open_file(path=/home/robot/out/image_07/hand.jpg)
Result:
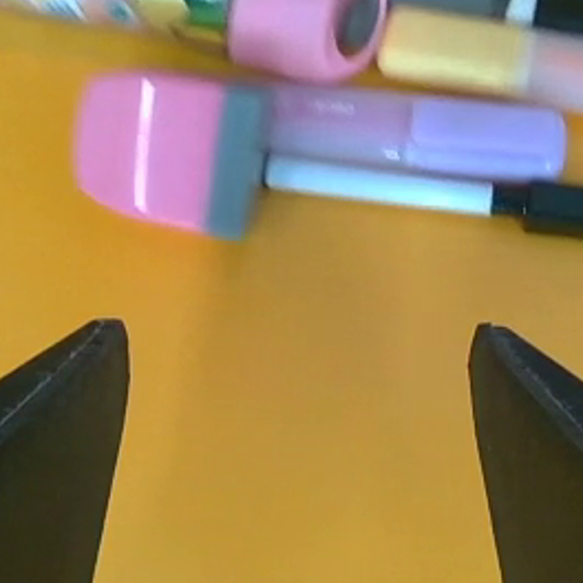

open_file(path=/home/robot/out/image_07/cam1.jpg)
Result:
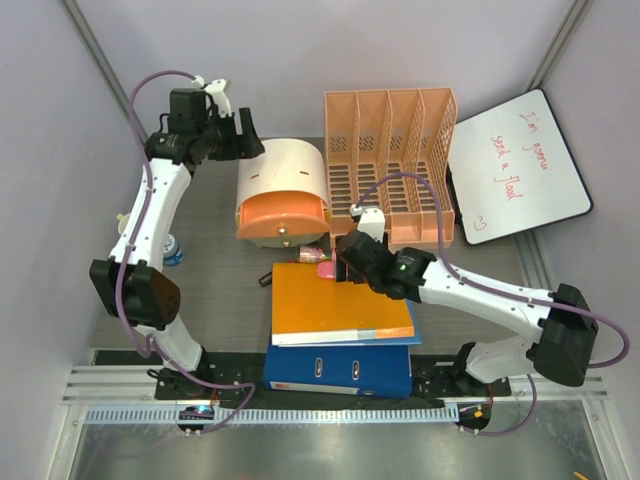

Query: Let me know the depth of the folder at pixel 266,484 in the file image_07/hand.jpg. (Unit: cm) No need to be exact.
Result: approximately 24 centimetres
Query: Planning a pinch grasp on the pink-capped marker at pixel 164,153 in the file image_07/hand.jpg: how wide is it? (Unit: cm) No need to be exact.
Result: approximately 5 centimetres
